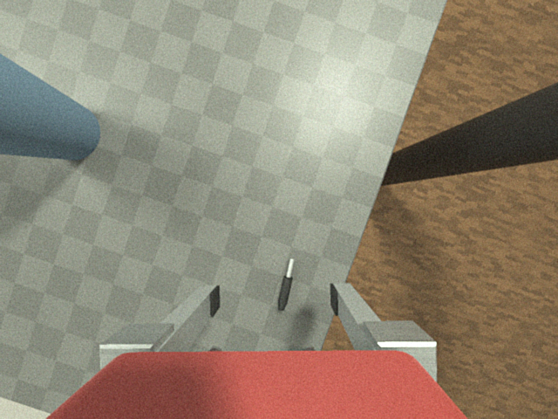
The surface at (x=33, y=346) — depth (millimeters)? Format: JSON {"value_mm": 219}
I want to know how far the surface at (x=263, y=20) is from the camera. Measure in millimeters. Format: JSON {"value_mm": 208}
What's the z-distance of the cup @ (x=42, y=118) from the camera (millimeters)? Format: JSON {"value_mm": 155}
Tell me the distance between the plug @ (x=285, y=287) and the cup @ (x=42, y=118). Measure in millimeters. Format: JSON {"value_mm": 225}
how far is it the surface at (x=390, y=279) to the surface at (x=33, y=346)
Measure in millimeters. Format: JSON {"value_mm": 959}
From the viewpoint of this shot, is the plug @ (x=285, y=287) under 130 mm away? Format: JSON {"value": false}
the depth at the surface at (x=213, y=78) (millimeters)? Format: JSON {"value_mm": 210}
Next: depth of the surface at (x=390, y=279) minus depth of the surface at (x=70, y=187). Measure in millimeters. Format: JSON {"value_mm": 665}
